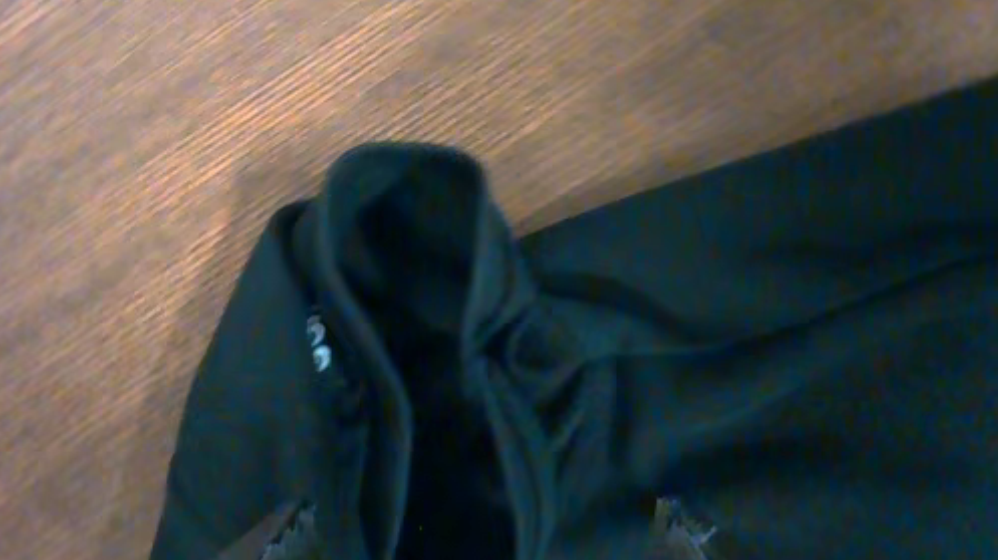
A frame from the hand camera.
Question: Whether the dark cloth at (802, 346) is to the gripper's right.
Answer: Yes.

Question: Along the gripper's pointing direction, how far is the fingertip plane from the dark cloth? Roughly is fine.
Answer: 8 centimeters.

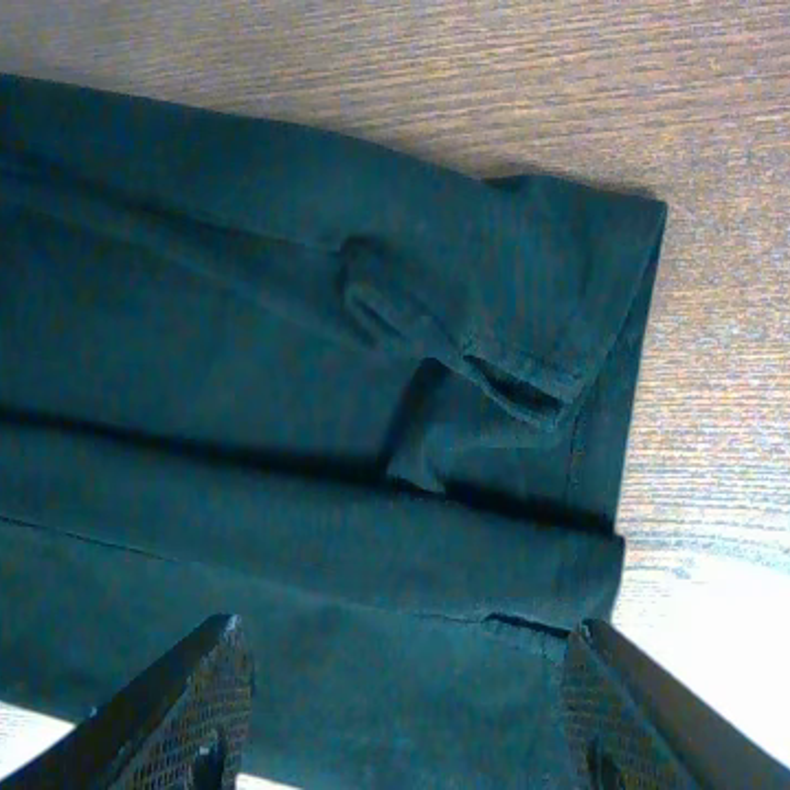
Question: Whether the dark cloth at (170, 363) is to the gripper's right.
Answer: No.

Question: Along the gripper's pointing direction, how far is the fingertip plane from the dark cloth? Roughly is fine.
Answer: 22 centimeters.

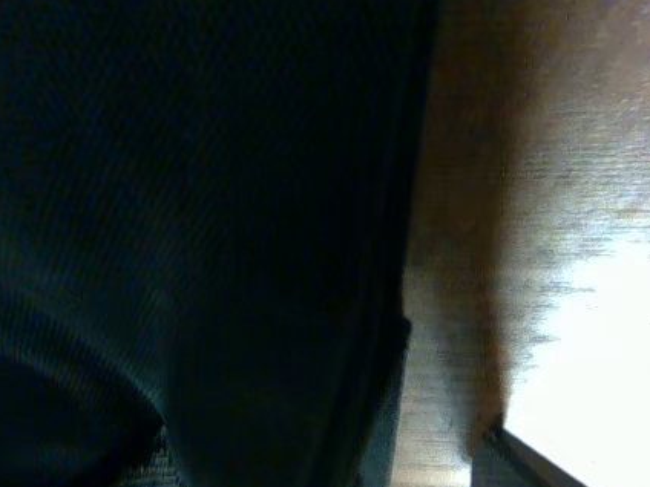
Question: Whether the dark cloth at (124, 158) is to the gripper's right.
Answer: No.

